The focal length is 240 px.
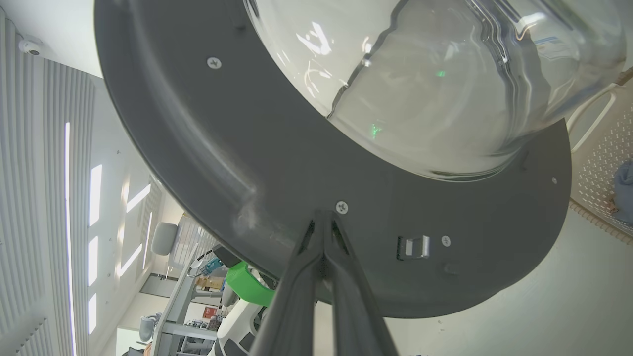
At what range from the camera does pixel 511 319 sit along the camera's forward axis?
1.471ft

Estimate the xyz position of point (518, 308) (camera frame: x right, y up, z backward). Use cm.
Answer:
(38.3, -25.0, -44.4)

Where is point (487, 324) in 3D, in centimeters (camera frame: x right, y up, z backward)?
(35.1, -30.1, -48.1)

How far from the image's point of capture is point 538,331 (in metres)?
0.400

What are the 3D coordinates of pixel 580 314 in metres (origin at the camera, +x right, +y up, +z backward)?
(0.418, -0.218, -0.357)

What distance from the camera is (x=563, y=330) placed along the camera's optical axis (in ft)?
1.211

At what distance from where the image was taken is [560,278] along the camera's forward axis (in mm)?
400

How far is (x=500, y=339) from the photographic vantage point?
1.466 feet

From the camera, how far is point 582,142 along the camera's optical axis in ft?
1.082

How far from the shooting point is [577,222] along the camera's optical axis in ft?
1.307

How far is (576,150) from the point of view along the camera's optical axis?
333 mm

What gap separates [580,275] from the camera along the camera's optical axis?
14.69 inches
